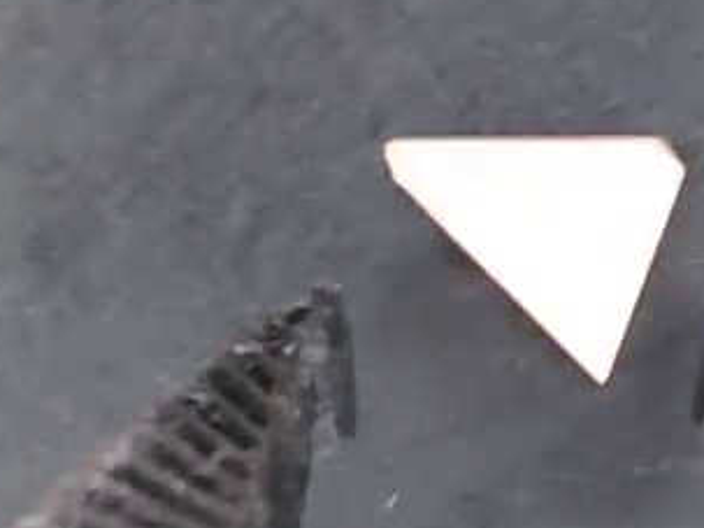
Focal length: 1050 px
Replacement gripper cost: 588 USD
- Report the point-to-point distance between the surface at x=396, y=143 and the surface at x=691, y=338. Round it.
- 5 cm
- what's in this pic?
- A ridged gripper finger next to a bright, pale triangular piece on a dull grey surface.
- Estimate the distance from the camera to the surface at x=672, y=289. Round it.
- 14 cm
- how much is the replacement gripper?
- The replacement gripper costs 588 USD.
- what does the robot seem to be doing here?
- Probably picking up or placing a piece
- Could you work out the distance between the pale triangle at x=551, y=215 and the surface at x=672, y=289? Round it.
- 2 cm
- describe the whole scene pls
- The view is of a plain, slightly mottled grey surface. A dark, ribbed gripper finger reaches in from the lower left, and a bright, nearly white triangle with blunted upper corners sits at the right, pointing down. A small dark shape is just visible at the right edge.
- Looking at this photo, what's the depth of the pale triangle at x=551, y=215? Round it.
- 13 cm
